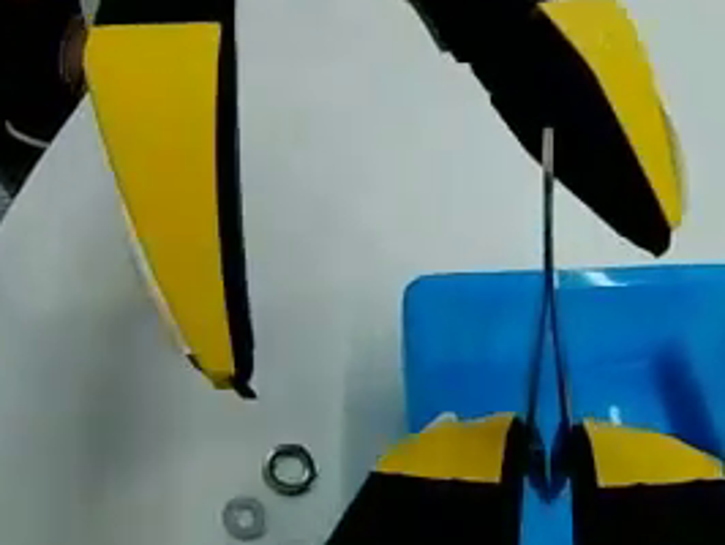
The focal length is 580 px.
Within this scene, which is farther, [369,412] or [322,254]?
[322,254]

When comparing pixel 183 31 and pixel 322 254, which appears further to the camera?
pixel 322 254

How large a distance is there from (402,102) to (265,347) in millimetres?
181

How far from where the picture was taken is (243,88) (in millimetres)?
350

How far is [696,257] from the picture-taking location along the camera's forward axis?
246 mm

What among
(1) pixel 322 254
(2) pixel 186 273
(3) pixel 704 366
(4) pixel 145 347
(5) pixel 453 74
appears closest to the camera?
(2) pixel 186 273

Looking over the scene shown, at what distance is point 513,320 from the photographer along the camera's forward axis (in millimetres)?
190

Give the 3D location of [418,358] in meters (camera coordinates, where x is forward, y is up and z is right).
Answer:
(0.171, -0.026, 0.016)

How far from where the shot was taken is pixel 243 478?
0.194 m

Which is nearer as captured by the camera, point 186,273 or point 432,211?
point 186,273

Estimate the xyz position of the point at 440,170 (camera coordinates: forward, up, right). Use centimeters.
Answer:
(29.6, 5.3, 4.0)

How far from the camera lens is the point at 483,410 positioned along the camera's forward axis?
20.4 centimetres

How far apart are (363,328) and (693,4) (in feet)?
1.600

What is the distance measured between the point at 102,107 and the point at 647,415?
20.1 cm

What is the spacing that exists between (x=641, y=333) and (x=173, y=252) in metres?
0.180

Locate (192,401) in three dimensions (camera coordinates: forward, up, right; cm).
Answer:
(21.4, -5.1, -6.8)

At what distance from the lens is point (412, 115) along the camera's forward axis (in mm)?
329

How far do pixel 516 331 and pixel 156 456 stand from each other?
141 millimetres

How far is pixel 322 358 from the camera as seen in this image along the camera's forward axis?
0.741ft

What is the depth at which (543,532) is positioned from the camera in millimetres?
172

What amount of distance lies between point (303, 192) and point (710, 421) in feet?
0.691

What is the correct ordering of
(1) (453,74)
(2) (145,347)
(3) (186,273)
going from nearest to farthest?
(3) (186,273) → (2) (145,347) → (1) (453,74)

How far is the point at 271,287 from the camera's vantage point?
249 mm
